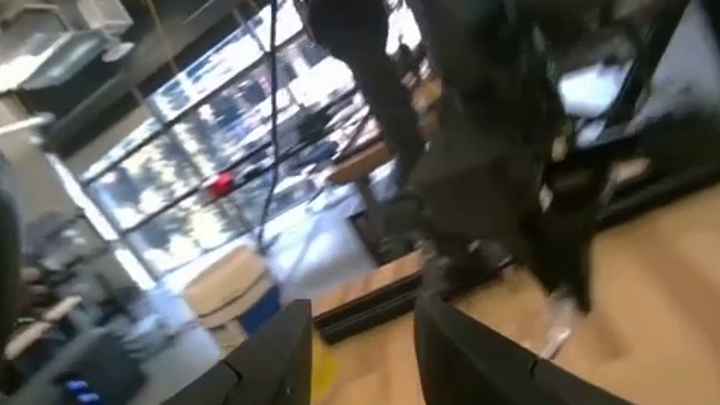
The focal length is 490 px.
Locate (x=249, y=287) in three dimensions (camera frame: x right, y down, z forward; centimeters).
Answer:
(-13.0, 10.0, 56.5)

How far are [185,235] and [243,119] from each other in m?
1.332

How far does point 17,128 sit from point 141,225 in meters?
1.522

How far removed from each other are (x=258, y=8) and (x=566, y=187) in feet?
15.101

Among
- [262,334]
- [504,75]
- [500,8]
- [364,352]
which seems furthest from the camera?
[364,352]

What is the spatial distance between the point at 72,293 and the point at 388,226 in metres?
4.367

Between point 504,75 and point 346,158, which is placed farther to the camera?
point 346,158

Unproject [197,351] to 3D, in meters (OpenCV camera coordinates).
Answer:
(-1.220, 1.116, 3.560)

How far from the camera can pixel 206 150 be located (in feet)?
15.439

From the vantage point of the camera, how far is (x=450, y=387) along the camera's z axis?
0.279 feet

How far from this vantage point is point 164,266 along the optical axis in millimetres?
4939

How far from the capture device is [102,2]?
427.6 centimetres

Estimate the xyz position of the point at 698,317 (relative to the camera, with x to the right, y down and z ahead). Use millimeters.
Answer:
(285, 98, 430)

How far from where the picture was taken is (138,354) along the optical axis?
394.8 centimetres

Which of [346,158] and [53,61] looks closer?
[346,158]

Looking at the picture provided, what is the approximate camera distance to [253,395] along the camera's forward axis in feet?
0.202

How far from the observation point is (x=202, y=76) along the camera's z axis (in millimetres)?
4587

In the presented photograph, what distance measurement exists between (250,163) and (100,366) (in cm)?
221.7

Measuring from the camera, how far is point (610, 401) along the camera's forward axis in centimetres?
6.4

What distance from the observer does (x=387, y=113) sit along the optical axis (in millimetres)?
559

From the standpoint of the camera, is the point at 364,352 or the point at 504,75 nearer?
the point at 504,75

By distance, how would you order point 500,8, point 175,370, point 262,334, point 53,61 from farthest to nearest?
point 53,61, point 175,370, point 500,8, point 262,334

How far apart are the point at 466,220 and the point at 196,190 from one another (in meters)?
4.830
